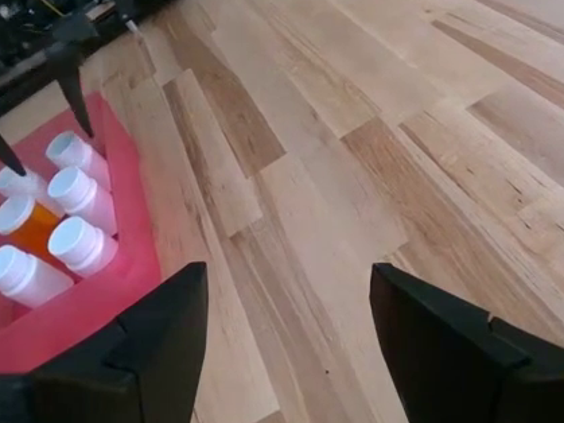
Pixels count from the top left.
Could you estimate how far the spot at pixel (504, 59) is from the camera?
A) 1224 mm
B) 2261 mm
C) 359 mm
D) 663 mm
C
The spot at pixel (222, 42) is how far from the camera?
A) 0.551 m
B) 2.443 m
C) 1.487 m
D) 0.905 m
A
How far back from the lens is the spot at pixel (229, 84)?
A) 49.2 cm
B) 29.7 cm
A
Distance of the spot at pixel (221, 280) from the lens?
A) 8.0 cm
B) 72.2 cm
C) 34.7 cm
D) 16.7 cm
C
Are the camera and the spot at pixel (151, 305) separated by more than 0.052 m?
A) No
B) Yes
B
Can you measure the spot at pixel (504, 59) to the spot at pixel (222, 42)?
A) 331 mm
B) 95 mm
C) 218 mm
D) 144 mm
A
